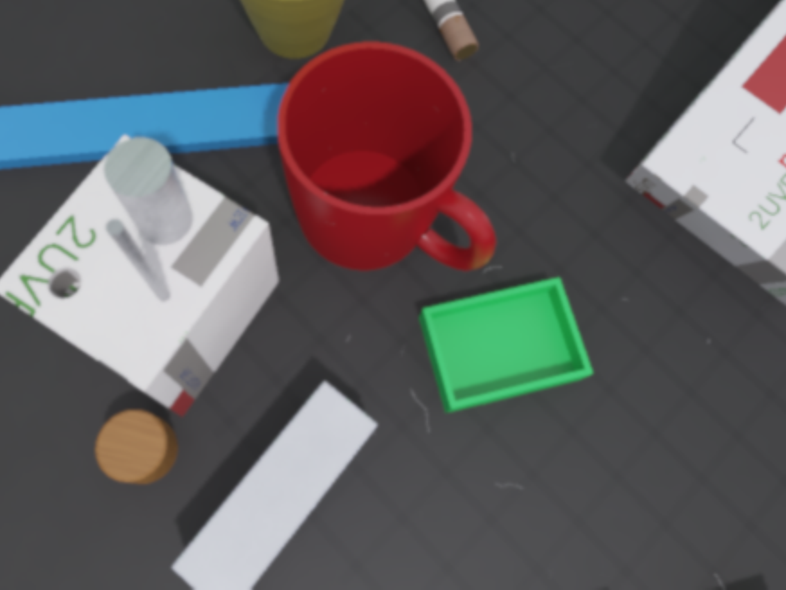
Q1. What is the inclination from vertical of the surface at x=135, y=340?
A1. ~90°

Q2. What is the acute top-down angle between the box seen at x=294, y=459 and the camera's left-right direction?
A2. ~52°

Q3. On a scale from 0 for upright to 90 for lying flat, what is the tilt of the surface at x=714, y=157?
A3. ~70°

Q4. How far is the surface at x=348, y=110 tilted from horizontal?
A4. ~86°

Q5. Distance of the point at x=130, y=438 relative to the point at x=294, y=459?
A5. ~2.7 in

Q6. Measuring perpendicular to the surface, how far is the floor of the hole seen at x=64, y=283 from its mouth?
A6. ~0.7 in

